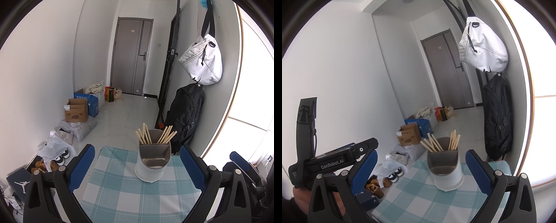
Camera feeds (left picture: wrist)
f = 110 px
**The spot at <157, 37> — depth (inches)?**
Close to 74.0 inches.

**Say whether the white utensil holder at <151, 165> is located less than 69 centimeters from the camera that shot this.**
Yes.

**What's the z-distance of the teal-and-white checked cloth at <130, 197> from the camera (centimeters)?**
That's 28.2 centimeters.

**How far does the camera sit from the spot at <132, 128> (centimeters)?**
Close to 137.7 centimeters.

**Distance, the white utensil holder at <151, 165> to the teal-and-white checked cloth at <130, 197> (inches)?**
5.6 inches or so.

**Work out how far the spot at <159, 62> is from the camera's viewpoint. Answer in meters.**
It's about 2.187 meters away.

